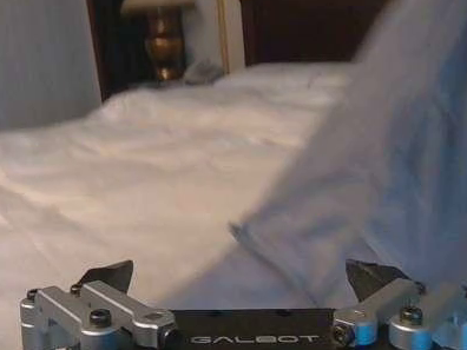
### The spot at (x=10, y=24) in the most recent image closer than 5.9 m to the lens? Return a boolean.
True

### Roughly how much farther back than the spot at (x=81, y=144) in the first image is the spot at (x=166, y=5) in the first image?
1.23 m

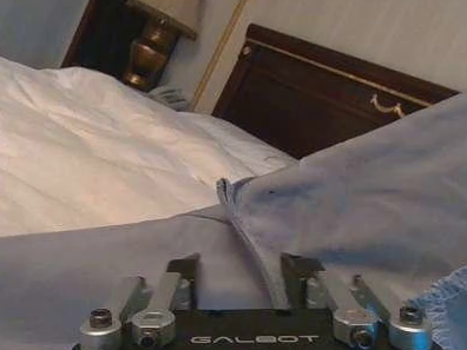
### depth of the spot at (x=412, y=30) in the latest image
1.97 m

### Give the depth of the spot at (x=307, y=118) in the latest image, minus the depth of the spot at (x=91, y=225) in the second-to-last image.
1.43 m

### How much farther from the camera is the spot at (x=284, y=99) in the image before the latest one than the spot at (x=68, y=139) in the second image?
0.48 m

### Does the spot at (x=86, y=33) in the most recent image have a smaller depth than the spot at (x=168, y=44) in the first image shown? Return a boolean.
False

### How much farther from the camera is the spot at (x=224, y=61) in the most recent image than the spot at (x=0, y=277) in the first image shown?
2.01 m

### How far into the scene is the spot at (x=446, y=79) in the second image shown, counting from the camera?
1.85 m

